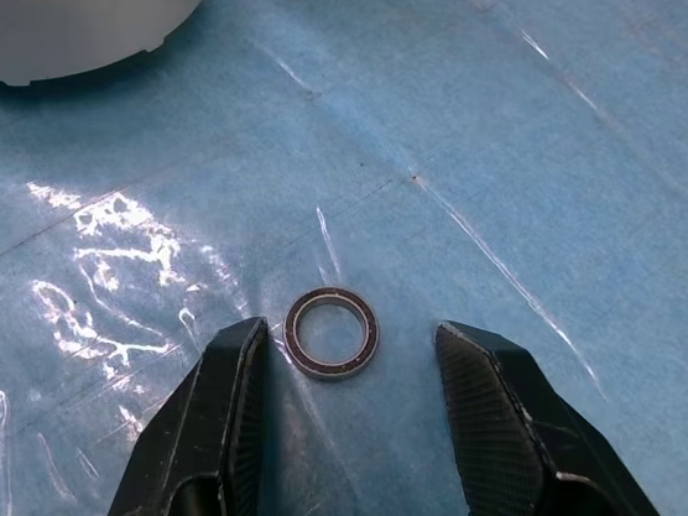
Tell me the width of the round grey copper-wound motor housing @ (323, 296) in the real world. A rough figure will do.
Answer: 2 centimetres
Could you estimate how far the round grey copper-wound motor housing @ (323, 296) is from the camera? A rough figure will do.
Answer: 11 centimetres
